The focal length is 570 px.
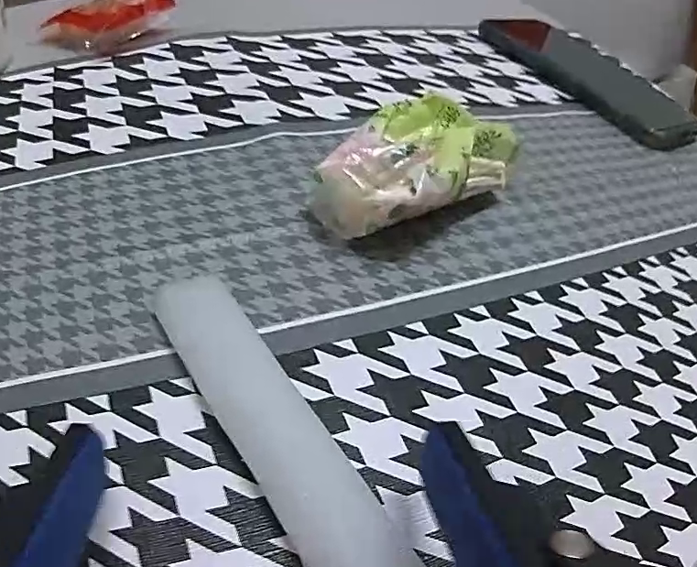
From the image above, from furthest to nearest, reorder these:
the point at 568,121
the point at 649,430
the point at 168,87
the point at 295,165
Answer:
1. the point at 568,121
2. the point at 168,87
3. the point at 295,165
4. the point at 649,430

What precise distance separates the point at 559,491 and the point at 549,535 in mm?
73

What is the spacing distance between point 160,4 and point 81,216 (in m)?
0.193

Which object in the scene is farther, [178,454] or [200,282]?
[200,282]

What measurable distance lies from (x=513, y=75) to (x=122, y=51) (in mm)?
247

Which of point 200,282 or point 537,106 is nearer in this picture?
point 200,282

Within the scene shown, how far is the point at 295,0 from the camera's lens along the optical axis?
15.53 inches

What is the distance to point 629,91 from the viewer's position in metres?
0.330

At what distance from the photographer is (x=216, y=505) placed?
128 millimetres

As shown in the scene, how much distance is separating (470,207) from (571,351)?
0.248ft

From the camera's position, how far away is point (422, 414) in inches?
6.10

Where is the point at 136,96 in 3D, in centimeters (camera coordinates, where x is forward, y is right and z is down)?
(26.6, -10.7, -9.8)

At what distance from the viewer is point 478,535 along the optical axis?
8.5 centimetres

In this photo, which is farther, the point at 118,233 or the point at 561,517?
the point at 118,233

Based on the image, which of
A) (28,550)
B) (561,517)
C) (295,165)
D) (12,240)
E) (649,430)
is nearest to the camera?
(28,550)

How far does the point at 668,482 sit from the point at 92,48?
35.8 cm

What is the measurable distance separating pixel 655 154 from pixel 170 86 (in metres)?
0.277

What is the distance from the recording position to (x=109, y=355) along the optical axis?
6.06 inches

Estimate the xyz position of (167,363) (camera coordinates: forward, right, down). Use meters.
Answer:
(0.155, -0.052, 0.023)

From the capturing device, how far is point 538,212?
23.2 centimetres

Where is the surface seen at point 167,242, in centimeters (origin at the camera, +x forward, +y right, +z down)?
(19.0, -6.3, -1.5)

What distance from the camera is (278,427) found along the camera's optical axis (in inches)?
5.32

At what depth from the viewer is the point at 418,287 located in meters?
0.190
